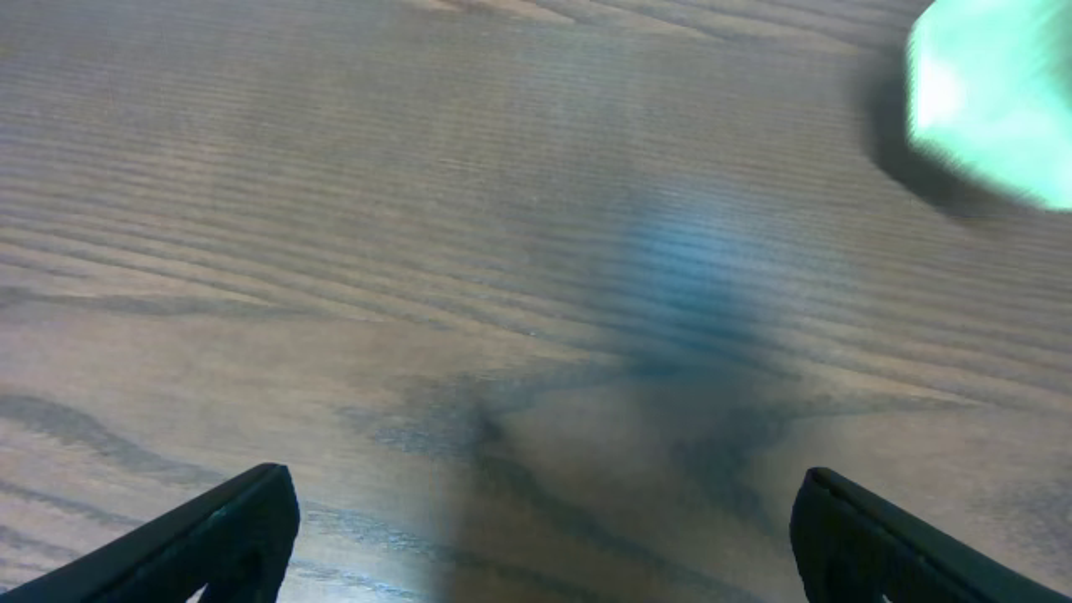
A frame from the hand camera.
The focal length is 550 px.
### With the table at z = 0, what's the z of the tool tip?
9.2 centimeters

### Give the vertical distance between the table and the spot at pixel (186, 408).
0.0 centimeters

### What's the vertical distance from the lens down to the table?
19.2 centimeters

